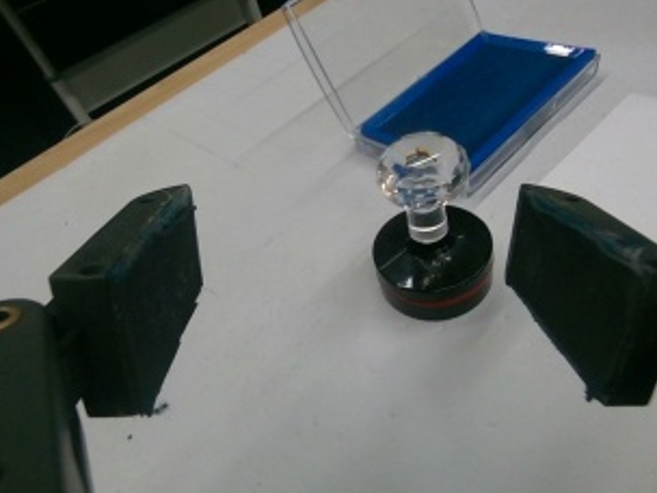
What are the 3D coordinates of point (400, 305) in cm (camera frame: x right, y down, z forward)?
(3.2, 2.6, 20.9)

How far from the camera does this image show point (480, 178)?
25.0cm

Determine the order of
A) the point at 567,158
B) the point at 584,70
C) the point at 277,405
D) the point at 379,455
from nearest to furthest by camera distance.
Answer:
the point at 379,455
the point at 277,405
the point at 567,158
the point at 584,70

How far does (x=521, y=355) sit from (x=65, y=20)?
166.4 centimetres

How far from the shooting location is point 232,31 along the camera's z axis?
1765 millimetres

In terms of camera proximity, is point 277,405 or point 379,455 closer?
point 379,455

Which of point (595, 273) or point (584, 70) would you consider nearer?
point (595, 273)

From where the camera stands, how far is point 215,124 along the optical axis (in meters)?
0.378

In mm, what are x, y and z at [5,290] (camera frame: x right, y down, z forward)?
(-205, 28, 296)

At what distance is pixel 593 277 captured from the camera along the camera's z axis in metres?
0.084

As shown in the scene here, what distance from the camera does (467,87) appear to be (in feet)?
0.978

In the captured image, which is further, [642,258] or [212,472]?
[212,472]

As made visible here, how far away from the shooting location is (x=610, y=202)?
227 millimetres

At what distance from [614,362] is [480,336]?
0.119 meters

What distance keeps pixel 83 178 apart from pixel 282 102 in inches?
6.67

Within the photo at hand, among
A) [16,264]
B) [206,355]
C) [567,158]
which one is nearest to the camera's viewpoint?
[206,355]

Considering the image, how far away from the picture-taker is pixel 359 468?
172 mm

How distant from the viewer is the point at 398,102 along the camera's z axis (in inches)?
11.87

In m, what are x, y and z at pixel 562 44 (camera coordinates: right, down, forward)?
(0.168, -0.145, 0.333)

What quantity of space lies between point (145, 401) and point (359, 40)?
264mm

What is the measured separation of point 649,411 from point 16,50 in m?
1.695

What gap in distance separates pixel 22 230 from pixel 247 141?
17.6 cm

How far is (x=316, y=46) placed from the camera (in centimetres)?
27.4
